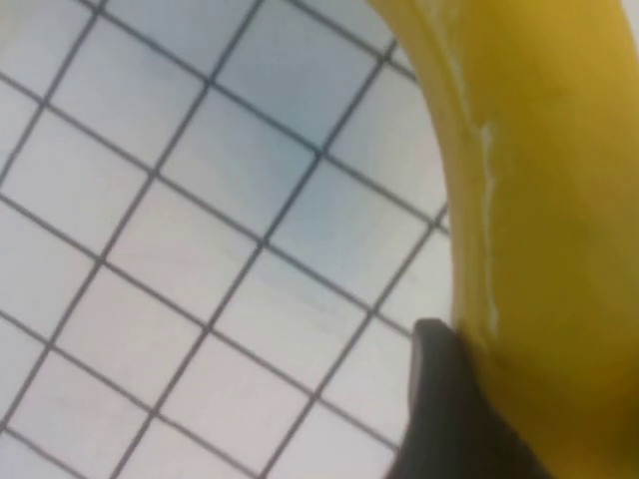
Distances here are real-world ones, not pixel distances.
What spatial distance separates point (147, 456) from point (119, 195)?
0.361 feet

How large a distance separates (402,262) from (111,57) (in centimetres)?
14.3

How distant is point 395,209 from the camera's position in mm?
237

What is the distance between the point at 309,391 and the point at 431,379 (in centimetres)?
16.1

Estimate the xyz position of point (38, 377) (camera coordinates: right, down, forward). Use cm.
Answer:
(-11.8, 5.3, 25.9)

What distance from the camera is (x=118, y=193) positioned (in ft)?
0.820

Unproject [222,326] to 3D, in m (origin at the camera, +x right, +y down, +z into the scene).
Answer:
(-0.039, 0.030, 0.248)

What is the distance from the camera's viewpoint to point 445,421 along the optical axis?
7.8 cm

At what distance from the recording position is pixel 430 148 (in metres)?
0.234

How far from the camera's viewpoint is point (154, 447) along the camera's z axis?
0.838 ft

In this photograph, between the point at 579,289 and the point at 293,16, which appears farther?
the point at 293,16

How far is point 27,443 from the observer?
0.857 feet

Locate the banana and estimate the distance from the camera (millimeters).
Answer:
(539, 180), 89 millimeters

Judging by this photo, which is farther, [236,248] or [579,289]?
[236,248]

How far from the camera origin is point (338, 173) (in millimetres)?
240

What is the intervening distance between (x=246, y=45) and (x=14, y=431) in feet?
0.621

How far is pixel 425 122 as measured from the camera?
0.234 meters
